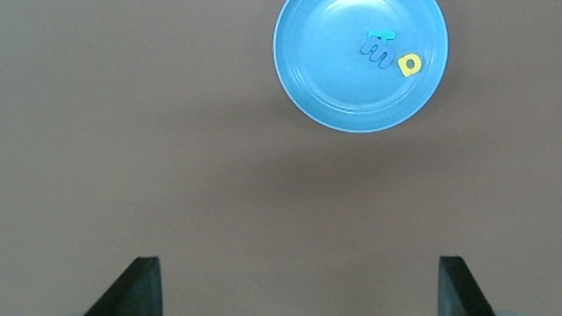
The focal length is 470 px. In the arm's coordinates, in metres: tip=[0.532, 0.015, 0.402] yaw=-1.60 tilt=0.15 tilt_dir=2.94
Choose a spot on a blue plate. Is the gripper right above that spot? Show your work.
Blue plate: at (332, 54)
Going straight down, the gripper lands at: (330, 63)
Offset right in the image ≈ 0.003 m
Offset up in the image ≈ 0.011 m
Image right, in the arm's axes = (cos(yaw), sin(yaw)) = (cos(-1.60), sin(-1.60)) = (-0.029, -1.000)
Image up, in the arm's axes = (-sin(yaw), cos(yaw)) = (1.000, -0.029)
Move = offset right × image right + offset up × image up = 0.003 × (-0.029, -1.000) + 0.011 × (1.000, -0.029) = (0.011, -0.003) m
Target = tip + move = (0.532, 0.015) + (0.011, -0.003) = (0.543, 0.012) m
Distance to move = √(0.011² + (-0.003)²) = 0.011 m
Lined up (within 0.02 m)? 0.011 < 0.02, so yes
